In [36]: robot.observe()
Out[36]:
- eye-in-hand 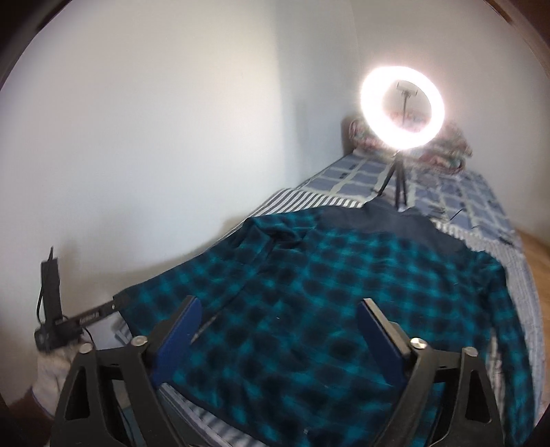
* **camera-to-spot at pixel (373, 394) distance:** 8.4 inches.
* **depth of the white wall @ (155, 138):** 14.4 inches.
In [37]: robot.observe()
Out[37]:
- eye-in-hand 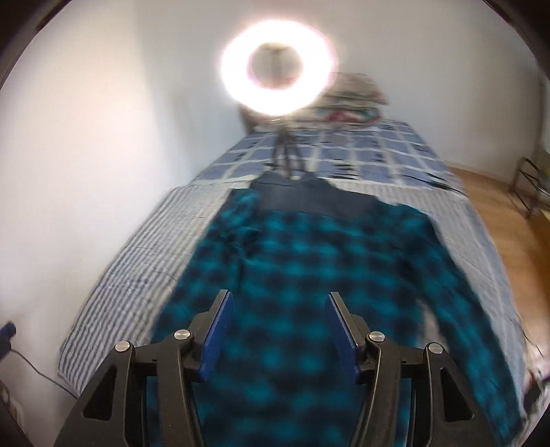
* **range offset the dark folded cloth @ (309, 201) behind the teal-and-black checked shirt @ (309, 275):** 5.6 inches.
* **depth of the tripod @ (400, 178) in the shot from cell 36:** 23.5 inches.
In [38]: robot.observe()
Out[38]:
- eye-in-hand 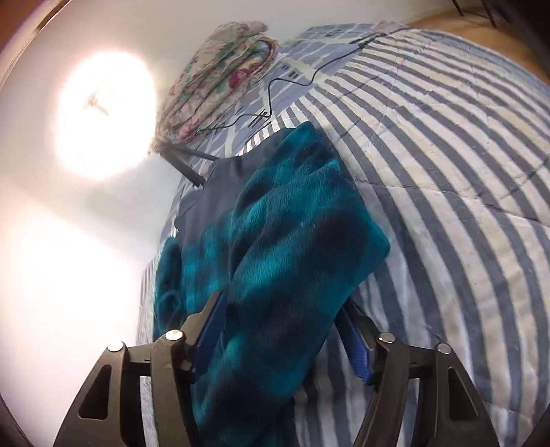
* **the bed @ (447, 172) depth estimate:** 3.9 inches.
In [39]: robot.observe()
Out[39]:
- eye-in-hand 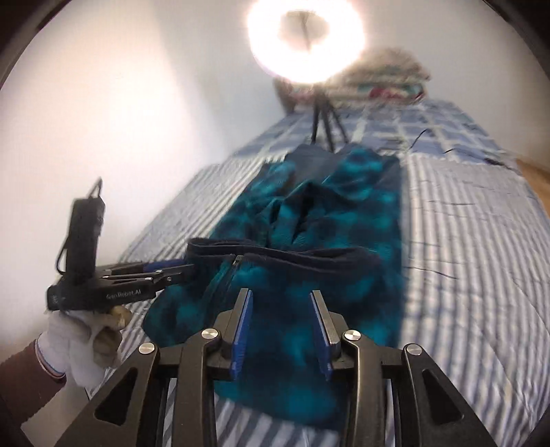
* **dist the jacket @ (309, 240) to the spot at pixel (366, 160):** 8.0 inches.
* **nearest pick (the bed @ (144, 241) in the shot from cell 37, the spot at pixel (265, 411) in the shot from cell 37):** The spot at pixel (265, 411) in the shot from cell 37.
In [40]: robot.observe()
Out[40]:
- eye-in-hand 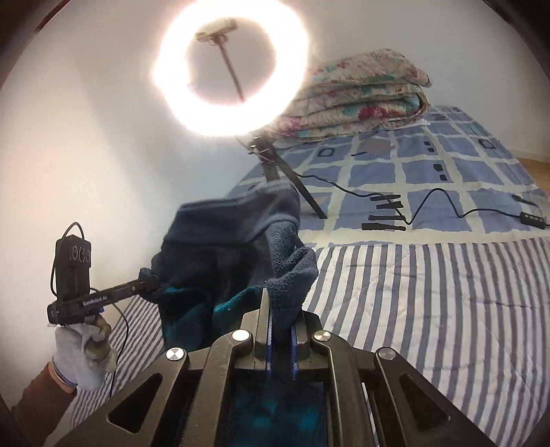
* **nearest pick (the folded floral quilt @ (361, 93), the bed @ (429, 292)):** The bed.
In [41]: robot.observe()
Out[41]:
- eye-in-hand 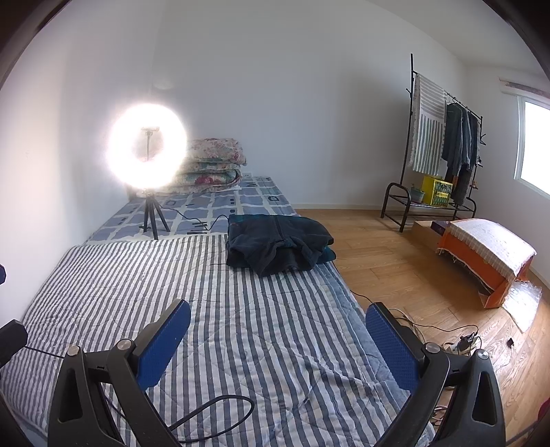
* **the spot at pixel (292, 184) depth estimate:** 72.6 inches.
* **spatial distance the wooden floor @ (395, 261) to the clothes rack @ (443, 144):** 56.2 inches.
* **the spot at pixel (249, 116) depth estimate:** 58.9 inches.
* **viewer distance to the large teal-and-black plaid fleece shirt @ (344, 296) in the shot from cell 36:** 14.8 inches.
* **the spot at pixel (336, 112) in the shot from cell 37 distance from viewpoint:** 37.0 inches.
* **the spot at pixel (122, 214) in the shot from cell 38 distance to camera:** 26.1 inches.
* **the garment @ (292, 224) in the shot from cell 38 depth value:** 4.8 inches.
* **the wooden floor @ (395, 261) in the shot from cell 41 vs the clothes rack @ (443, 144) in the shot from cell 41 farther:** The clothes rack.
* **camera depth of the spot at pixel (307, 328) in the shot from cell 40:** 3.4 inches.
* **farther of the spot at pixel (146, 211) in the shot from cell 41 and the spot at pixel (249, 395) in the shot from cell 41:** The spot at pixel (146, 211) in the shot from cell 41.
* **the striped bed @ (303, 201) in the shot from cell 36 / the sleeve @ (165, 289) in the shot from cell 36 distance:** 20.0 inches.
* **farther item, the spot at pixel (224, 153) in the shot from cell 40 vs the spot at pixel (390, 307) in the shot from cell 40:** The spot at pixel (224, 153) in the shot from cell 40.
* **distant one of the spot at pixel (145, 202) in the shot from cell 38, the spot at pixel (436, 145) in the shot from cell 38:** The spot at pixel (145, 202) in the shot from cell 38.
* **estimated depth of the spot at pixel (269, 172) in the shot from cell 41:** 69.2 inches.
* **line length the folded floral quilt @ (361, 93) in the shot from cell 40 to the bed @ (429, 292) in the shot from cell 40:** 28.3 inches.
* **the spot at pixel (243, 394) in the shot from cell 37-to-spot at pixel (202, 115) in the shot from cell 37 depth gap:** 22.0 inches.
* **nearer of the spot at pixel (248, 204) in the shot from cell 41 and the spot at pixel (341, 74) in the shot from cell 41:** The spot at pixel (248, 204) in the shot from cell 41.
